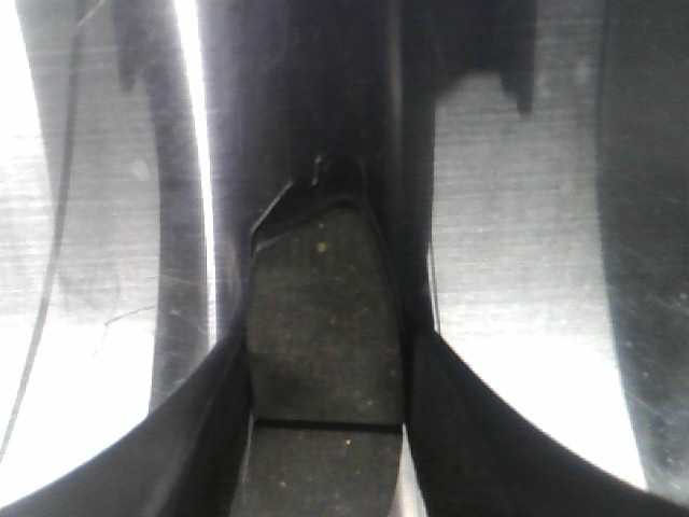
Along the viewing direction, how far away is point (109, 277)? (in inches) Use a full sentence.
Looking through the camera, point (109, 277) is about 4.9 in away.
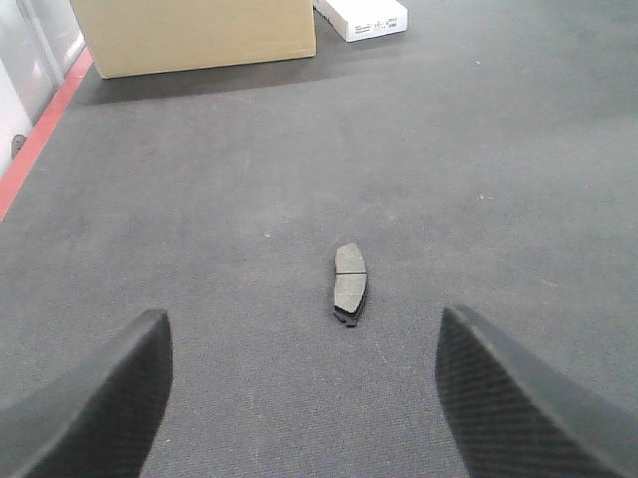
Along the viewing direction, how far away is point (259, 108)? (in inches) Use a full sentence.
Looking through the camera, point (259, 108) is about 34.2 in away.
